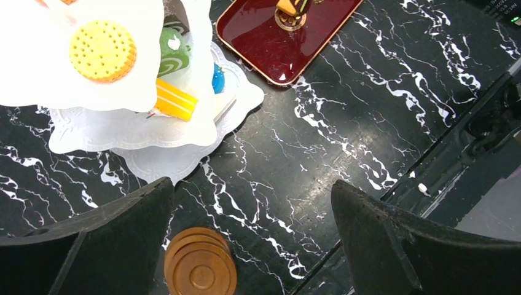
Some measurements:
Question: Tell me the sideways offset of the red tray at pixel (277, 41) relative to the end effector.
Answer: right: 4.0 cm

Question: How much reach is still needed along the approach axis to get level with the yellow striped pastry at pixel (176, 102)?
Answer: 16.1 cm

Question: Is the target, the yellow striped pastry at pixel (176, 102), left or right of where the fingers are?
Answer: left

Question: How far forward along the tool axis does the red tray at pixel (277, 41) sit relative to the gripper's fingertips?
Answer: 36.2 cm

